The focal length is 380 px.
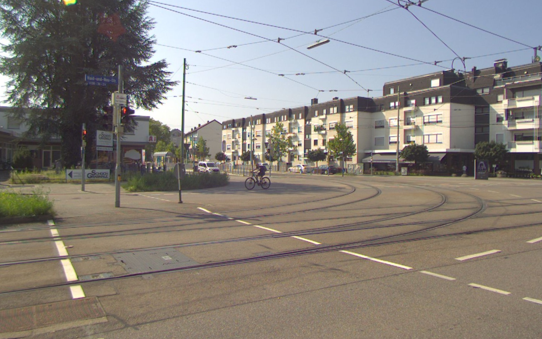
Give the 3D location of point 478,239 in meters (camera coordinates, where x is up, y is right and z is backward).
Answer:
(-1.35, 4.18, -8.26)

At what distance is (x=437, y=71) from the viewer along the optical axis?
61183 millimetres

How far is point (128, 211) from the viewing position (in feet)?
34.7

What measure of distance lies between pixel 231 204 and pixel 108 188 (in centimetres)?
1037

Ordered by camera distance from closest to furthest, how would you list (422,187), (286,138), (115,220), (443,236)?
1. (443,236)
2. (115,220)
3. (422,187)
4. (286,138)

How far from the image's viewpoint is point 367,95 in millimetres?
67811

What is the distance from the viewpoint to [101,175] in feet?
78.9

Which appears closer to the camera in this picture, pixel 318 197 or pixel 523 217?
pixel 523 217

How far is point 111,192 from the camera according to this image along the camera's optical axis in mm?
17419

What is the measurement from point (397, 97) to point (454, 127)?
9561 mm

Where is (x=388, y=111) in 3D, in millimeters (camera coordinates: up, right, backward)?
(9078, 19015, -64352)

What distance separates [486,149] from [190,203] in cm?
5038

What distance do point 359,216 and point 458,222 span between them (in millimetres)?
2438

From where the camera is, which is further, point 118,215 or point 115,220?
point 118,215

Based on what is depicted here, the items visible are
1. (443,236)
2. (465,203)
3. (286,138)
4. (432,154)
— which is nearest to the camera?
(443,236)

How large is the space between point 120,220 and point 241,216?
321 cm

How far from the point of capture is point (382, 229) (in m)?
9.23

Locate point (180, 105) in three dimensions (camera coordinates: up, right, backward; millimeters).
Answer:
(6292, -9256, -38116)

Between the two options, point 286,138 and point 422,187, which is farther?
point 286,138

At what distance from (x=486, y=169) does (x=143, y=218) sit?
5433 cm

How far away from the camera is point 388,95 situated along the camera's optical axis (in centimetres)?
6425

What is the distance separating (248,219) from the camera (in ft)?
33.2

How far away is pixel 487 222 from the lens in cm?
1079
